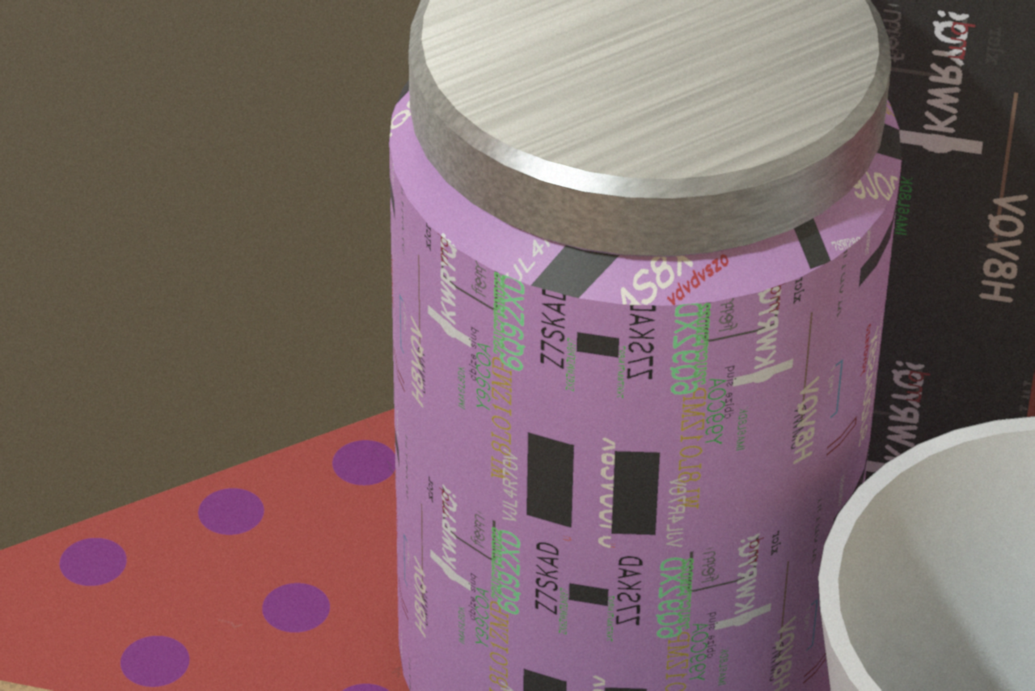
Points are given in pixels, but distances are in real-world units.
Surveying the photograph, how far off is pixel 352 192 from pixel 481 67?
0.56m

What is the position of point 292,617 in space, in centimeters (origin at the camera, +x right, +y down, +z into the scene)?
(-4.2, 5.0, 61.2)

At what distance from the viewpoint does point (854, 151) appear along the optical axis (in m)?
0.50

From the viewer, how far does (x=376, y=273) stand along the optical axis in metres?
1.08

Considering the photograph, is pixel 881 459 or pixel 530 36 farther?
pixel 881 459

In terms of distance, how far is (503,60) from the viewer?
0.50 metres

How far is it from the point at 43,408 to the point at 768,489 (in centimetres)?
55.5

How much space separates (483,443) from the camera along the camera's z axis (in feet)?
1.72

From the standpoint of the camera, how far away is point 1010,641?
56.2 centimetres

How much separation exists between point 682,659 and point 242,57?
1.597 feet

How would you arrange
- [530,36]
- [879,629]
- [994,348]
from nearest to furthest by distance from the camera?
[530,36], [879,629], [994,348]

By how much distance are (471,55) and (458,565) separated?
0.09m

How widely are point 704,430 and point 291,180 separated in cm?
54.2

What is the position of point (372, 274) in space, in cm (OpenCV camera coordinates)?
(-4.8, -2.3, 108.3)

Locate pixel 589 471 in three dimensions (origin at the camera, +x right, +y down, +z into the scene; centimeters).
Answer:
(1.1, 2.0, 51.6)

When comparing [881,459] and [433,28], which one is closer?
[433,28]

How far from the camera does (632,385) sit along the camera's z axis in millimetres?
503

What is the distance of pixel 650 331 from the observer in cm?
49.5

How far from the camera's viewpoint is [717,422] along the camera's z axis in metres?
0.51

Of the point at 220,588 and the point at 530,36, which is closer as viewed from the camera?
the point at 530,36

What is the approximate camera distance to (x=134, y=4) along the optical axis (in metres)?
0.97

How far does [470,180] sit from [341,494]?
153 mm

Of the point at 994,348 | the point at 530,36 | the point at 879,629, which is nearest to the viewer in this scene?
the point at 530,36
